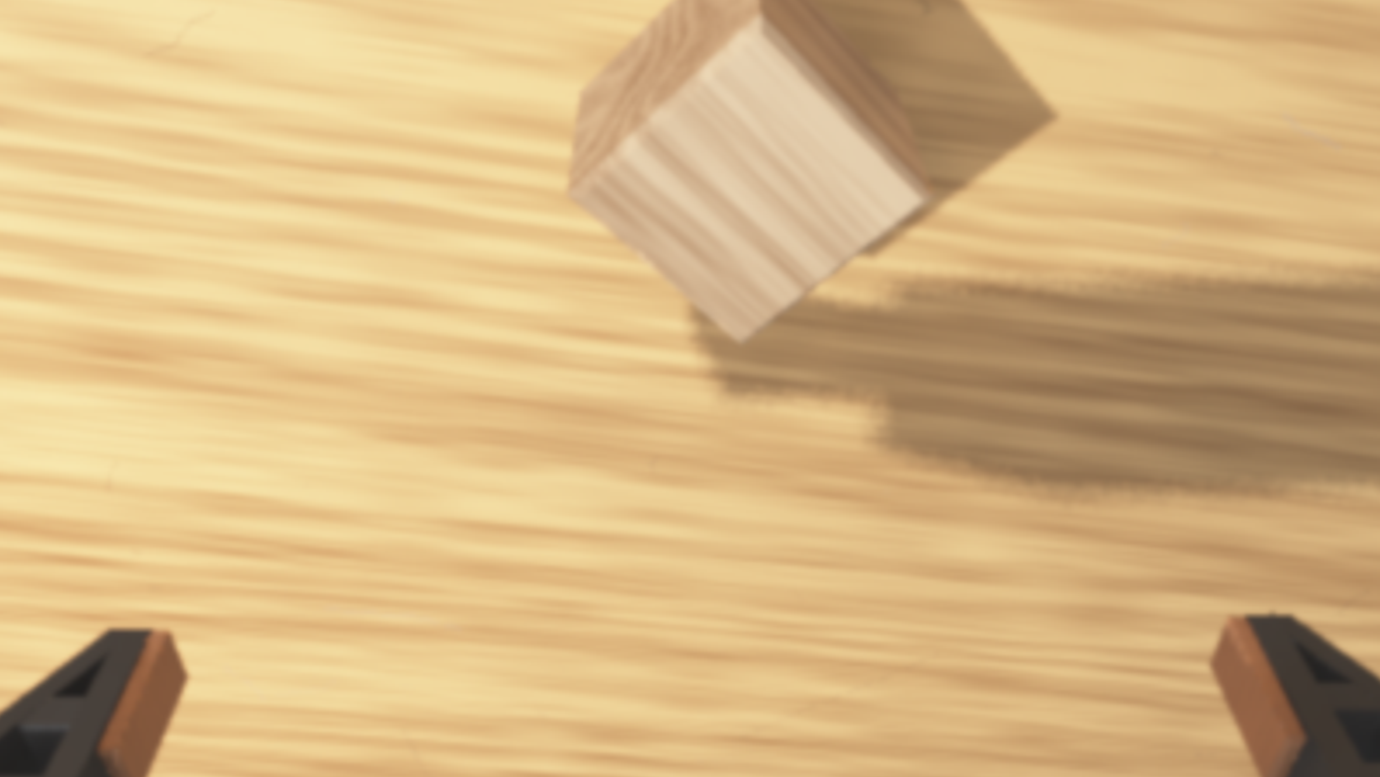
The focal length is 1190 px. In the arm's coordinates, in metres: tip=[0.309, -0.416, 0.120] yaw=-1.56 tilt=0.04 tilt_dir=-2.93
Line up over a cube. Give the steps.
Cube: at (743, 143)
Spot straight below the gripper: (684, 199)
Offset right in the picture ≈ 0.008 m
Offset up in the picture ≈ 0.027 m
Picture right, in the arm's axes = (cos(yaw), sin(yaw)) = (cos(-1.56), sin(-1.56)) = (0.011, -1.000)
Picture up, in the arm's axes = (-sin(yaw), cos(yaw)) = (1.000, 0.011)
Move = offset right × picture right + offset up × picture up = 0.008 × (0.011, -1.000) + 0.027 × (1.000, 0.011) = (0.027, -0.008) m
Target = tip + move = (0.309, -0.416) + (0.027, -0.008) = (0.336, -0.424) m
Length of the move = √(0.027² + (-0.008)²) = 0.028 m
Already lined up (within 0.02 m)? 0.028 ≥ 0.02, so no
